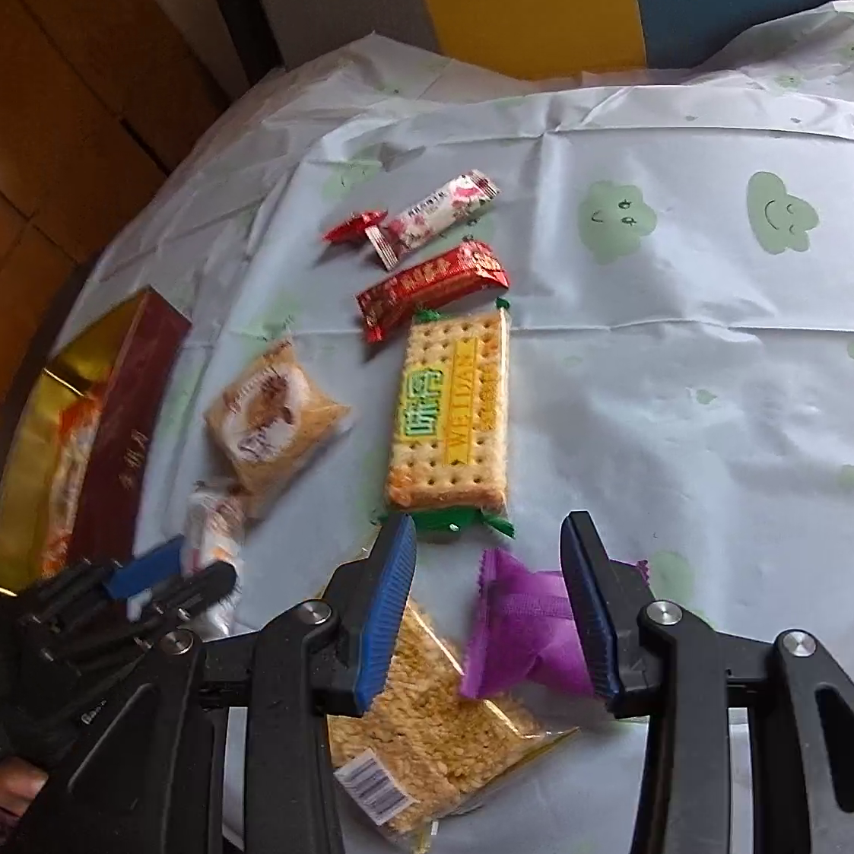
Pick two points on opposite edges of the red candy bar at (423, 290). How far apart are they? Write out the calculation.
Physical size ≈ 7.8 cm
Edge pixels: (363, 316), (496, 259)
Size in the image = sqrt((496 - 363)^2 + (316 - 259)^2) = 145 px
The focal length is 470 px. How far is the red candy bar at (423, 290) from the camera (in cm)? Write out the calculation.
Depth = focal length * physical size / size in the image = 470 * 7.8 / 145 = 25.3 cm
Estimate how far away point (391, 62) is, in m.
0.612
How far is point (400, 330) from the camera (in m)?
0.242
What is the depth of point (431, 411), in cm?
19.3
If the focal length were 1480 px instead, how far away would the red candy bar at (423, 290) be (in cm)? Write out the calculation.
Depth = focal length * physical size / size in the image = 1480 * 7.8 / 145 = 79.6 cm
